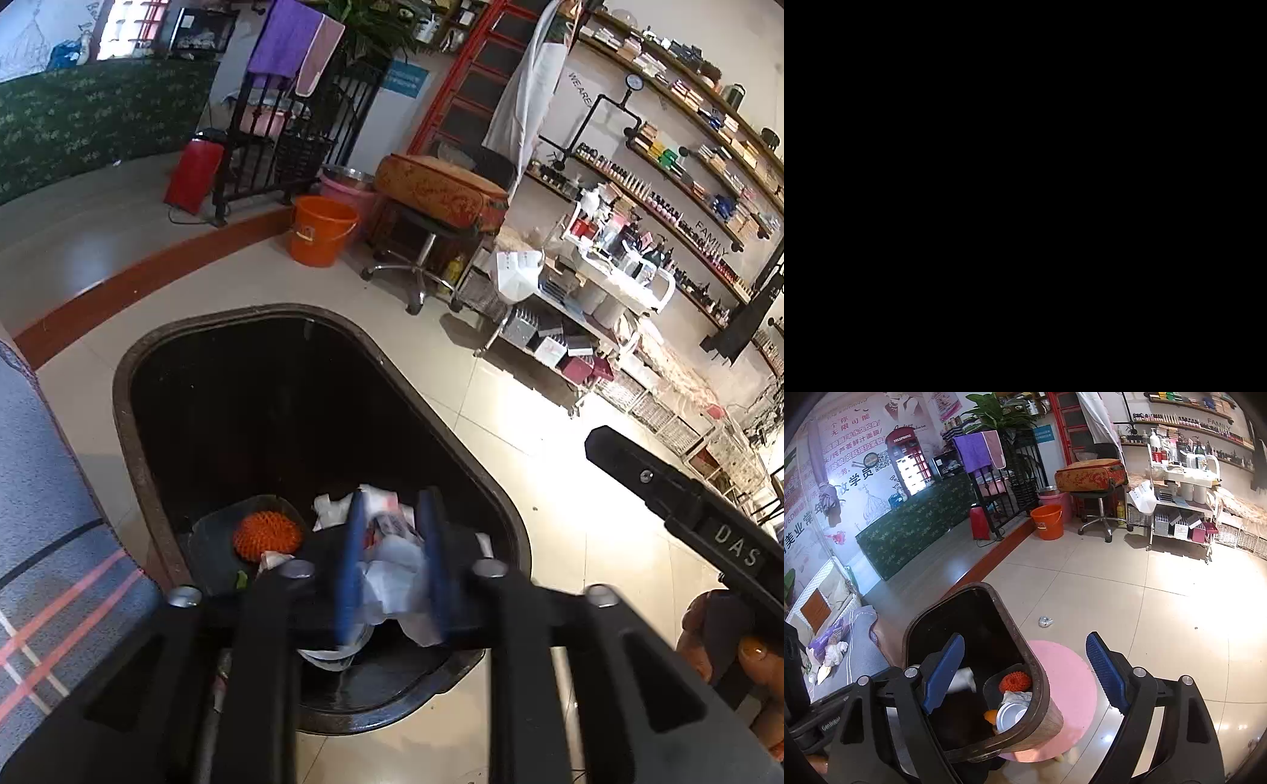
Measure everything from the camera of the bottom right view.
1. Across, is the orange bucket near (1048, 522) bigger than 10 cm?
yes
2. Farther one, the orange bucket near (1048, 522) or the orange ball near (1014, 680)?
the orange bucket
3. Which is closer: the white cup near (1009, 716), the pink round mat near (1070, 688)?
the white cup
